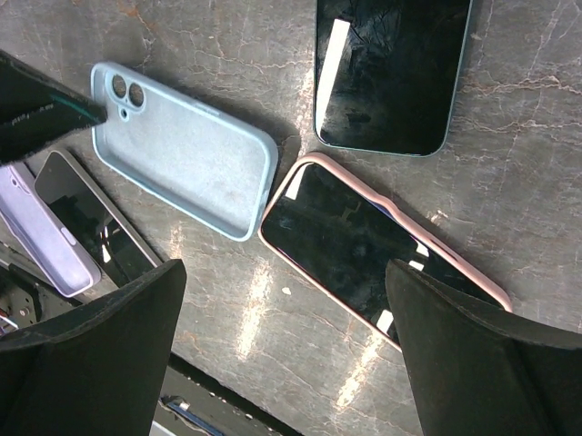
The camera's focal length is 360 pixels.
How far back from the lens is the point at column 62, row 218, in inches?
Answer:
13.1
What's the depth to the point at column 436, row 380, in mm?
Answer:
101
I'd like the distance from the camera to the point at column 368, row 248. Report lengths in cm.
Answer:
21.2
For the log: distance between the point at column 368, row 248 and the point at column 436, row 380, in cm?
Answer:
11.5
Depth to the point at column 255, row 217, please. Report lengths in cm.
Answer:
23.1
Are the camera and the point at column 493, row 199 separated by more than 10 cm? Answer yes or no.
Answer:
yes
